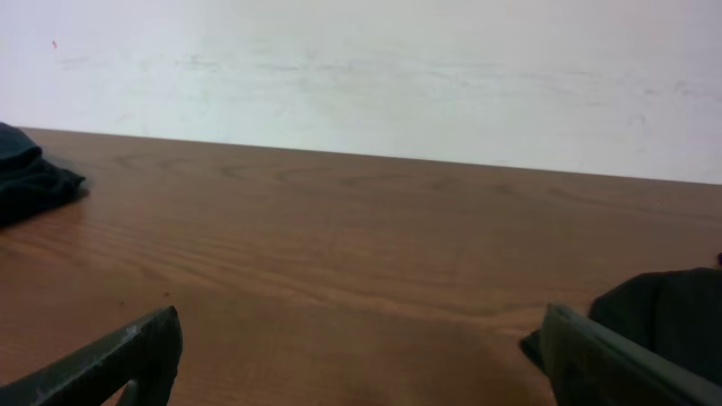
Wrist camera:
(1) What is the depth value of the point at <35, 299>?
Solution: 13 in.
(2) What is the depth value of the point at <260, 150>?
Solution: 25 in.
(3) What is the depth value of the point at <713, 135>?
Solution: 20 in.
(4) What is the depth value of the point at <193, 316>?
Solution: 13 in.
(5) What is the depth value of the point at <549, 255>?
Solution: 16 in.
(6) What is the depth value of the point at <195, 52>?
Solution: 23 in.
